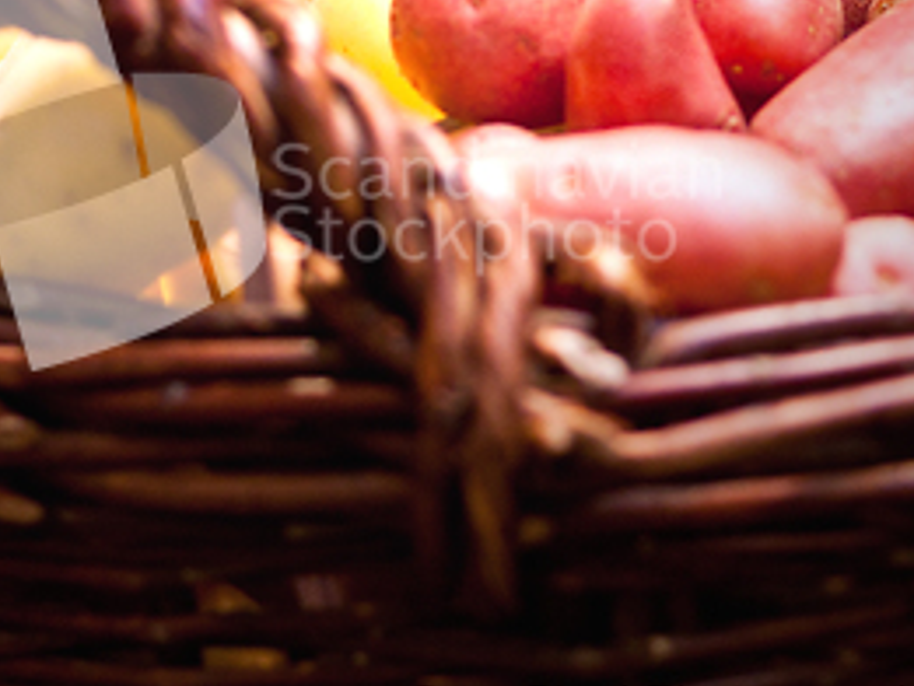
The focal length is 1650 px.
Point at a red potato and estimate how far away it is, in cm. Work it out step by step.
Location: (670, 208)
Endpoints: (467, 162), (842, 246)
Apparent size = √((842 - 467)² + (246 - 162)²) = 384 px
Real size ≈ 7.6 cm
Depth = focal length · real size / apparent size = 1650 · 7.6 / 384 = 32.7 cm
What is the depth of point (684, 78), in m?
0.363
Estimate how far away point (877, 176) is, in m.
0.360
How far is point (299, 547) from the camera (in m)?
0.304
